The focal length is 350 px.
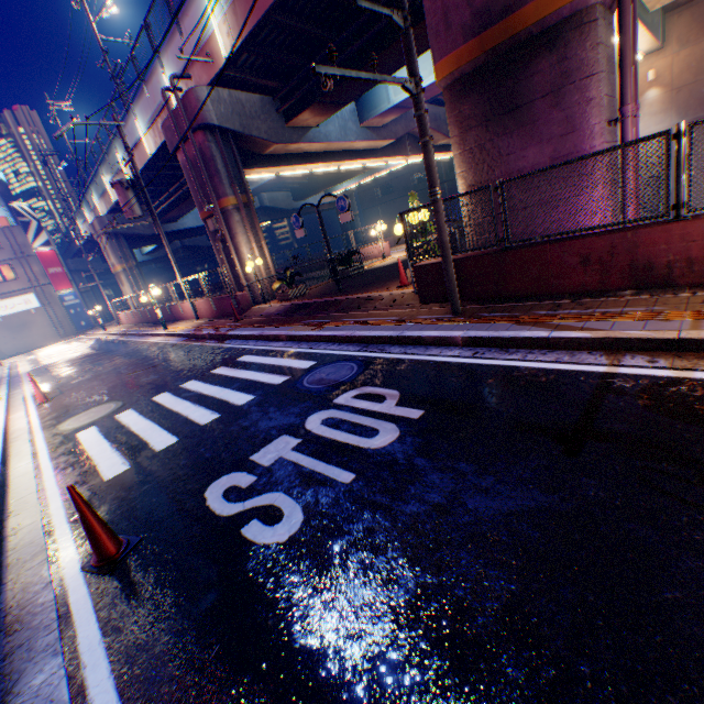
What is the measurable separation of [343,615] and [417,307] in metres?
7.21

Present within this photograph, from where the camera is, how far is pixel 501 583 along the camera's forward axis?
2.23 meters

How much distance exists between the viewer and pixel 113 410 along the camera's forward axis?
810 centimetres

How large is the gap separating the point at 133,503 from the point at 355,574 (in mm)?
3143

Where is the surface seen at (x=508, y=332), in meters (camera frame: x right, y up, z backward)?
(2.49, 0.31, -5.60)

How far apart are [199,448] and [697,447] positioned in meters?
5.55

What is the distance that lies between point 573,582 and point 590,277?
556 cm

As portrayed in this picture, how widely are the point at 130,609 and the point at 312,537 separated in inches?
59.6

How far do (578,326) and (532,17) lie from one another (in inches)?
233

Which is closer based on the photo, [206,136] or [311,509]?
[311,509]

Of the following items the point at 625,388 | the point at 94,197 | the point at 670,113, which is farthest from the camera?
the point at 94,197

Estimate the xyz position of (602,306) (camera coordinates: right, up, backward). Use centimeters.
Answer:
(398, 73, -560)

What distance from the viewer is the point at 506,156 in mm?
7691

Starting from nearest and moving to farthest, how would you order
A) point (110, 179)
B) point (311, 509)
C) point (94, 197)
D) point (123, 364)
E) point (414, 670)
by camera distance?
point (414, 670) → point (311, 509) → point (123, 364) → point (110, 179) → point (94, 197)

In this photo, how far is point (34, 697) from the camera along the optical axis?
232 centimetres

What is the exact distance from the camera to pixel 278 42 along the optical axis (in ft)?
43.7

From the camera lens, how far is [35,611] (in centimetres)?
302

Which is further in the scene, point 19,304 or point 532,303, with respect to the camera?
point 19,304

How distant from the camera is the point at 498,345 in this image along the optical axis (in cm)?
564

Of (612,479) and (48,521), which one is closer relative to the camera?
(612,479)

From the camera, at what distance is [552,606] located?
203 cm

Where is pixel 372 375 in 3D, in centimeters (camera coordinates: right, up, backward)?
(35, -40, -599)

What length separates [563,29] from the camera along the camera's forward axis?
630 centimetres
